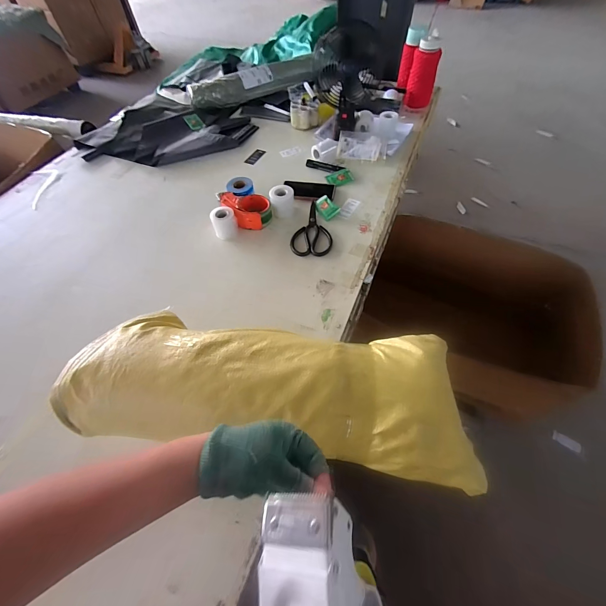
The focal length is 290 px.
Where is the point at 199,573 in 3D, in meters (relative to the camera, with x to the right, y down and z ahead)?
(-0.157, 0.410, 0.445)

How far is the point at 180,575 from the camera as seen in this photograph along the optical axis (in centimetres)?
44.4

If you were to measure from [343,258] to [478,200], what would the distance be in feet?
7.23

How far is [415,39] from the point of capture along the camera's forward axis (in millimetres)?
1121

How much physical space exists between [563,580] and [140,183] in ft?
7.88

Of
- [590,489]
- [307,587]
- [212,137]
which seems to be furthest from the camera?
[590,489]

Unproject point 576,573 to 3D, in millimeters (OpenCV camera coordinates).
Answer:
(1218, 1205, 1308)

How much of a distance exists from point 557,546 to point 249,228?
201.1cm

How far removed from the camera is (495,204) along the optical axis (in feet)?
7.54

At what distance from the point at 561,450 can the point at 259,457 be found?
1888 mm

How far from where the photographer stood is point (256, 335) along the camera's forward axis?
1.553 feet

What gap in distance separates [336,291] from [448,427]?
1.275 ft

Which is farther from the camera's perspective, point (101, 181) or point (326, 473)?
point (101, 181)

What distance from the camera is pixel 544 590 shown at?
1355 mm

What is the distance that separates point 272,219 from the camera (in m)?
0.86

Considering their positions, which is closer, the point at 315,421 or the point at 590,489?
the point at 315,421

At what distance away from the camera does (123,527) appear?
25.0cm

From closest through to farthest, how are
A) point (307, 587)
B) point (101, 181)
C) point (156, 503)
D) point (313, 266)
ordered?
1. point (307, 587)
2. point (156, 503)
3. point (313, 266)
4. point (101, 181)

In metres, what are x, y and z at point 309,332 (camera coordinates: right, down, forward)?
(0.015, 0.066, 0.650)

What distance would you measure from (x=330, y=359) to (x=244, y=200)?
58.1cm

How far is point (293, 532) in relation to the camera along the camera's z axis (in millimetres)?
217

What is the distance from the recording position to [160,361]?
44.2cm
